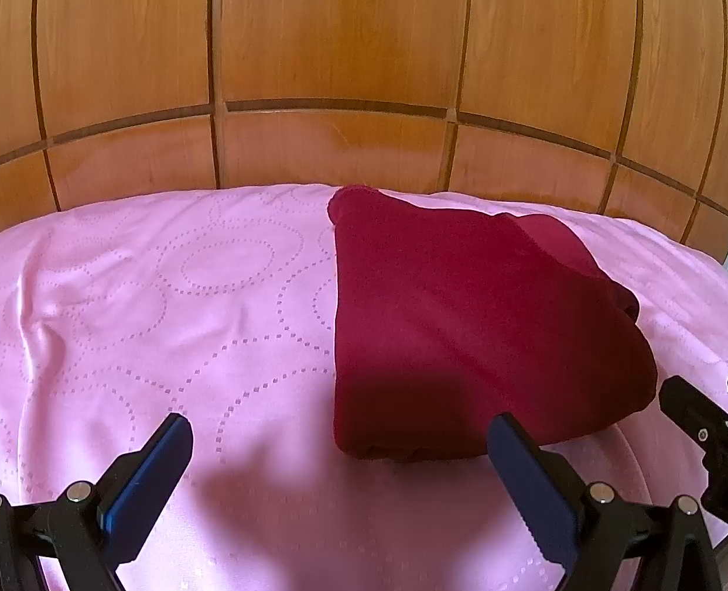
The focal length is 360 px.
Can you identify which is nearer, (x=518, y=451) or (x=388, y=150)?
(x=518, y=451)

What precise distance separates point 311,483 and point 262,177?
1.644ft

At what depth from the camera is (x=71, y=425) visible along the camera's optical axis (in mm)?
188

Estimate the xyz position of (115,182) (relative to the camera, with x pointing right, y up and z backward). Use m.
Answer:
(-0.431, 0.209, -0.505)

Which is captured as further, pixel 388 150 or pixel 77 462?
pixel 388 150

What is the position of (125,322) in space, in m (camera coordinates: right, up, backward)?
(-0.225, -0.023, -0.288)

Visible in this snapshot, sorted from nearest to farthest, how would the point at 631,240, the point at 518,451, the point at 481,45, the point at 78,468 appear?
the point at 518,451 < the point at 78,468 < the point at 481,45 < the point at 631,240

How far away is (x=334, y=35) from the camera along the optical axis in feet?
1.39

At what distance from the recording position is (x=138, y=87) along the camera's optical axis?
41.4 cm

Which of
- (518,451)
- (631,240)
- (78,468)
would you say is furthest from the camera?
(631,240)

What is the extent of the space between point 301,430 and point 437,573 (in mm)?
119

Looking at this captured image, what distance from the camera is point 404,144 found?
1.814ft

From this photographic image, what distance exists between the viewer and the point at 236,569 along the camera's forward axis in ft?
0.45

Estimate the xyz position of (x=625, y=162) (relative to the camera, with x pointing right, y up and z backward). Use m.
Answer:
(0.569, 0.293, -0.590)

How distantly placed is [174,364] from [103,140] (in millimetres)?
478

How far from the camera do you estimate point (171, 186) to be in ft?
1.76

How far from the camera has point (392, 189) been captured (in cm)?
60.2

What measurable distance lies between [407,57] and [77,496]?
0.59 metres

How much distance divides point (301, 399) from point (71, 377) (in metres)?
0.20

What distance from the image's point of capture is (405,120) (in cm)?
52.5

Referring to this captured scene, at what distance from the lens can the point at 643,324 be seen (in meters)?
0.37

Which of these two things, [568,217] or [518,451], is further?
[568,217]

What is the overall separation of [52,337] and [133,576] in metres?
0.25
